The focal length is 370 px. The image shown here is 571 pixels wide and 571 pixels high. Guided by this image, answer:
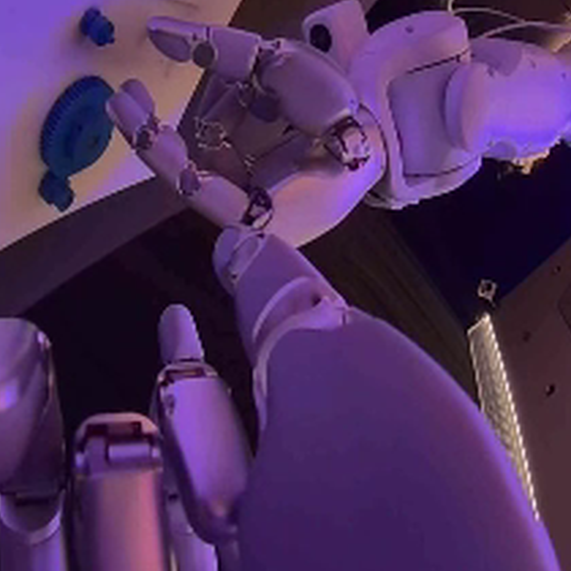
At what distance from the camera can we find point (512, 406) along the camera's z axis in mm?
2197

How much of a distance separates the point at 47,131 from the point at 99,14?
66 millimetres

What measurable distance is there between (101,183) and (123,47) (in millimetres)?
119

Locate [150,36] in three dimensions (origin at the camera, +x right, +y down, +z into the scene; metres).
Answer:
(-0.091, -0.143, 0.232)

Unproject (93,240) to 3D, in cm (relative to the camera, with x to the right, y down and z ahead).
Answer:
(-20.7, -4.6, 37.0)

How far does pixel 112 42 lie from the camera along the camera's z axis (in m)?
0.211

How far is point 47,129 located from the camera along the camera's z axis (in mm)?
202

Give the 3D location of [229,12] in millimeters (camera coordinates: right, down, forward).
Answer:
(-48, -199, 304)

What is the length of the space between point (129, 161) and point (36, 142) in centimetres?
12.7

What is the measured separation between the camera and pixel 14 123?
179mm

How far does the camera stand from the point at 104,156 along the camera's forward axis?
0.290 meters

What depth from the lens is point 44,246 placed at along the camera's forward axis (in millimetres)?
286

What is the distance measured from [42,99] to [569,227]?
3359 millimetres

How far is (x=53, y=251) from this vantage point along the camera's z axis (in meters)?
0.304

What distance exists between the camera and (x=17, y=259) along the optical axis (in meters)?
0.255

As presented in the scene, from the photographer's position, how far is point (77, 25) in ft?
0.587
